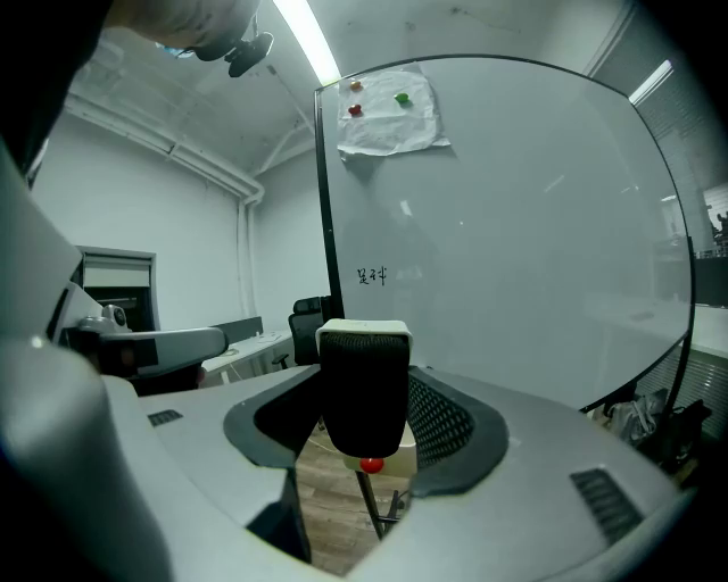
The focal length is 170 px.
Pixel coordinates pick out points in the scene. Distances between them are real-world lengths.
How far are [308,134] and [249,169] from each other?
1.09 metres

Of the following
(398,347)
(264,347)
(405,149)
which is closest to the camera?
(398,347)

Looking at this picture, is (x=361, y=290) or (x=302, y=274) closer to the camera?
(x=361, y=290)

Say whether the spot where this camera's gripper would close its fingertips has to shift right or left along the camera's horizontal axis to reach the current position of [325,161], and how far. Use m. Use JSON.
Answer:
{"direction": "left", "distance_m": 0.068}

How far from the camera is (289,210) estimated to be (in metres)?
2.29

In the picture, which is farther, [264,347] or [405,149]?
[264,347]

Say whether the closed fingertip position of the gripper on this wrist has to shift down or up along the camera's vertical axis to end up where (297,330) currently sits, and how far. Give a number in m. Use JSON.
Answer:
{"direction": "down", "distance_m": 0.435}

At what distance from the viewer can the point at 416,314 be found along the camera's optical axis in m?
0.26

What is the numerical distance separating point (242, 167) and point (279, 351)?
3035 mm

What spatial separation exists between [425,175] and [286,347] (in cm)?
245.7

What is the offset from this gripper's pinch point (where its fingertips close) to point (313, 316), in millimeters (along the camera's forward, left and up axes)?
(1735, 541, -265)

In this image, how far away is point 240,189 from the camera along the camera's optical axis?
2.01 m

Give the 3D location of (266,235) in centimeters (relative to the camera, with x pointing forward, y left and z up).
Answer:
(234.9, 145.8, 78.8)

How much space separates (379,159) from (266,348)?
201.9cm

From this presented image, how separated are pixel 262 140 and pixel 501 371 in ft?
11.03

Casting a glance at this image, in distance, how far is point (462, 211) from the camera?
0.23 metres

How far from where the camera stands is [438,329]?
248 millimetres

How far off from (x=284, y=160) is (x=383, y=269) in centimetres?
317.1

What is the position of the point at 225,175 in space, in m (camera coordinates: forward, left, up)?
(1.727, 1.880, 1.541)

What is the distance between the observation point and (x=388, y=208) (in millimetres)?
265

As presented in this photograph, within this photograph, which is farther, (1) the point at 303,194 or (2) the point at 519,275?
(1) the point at 303,194

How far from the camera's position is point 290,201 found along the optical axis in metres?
2.29

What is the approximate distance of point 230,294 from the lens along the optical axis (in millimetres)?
1973

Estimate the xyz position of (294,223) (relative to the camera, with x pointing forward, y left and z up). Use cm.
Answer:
(226.7, 98.1, 91.9)

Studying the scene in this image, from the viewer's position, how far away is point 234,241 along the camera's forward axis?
6.980 feet

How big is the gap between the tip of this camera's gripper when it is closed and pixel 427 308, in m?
0.18

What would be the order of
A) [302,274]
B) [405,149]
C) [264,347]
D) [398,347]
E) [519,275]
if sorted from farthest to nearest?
[302,274]
[264,347]
[405,149]
[519,275]
[398,347]
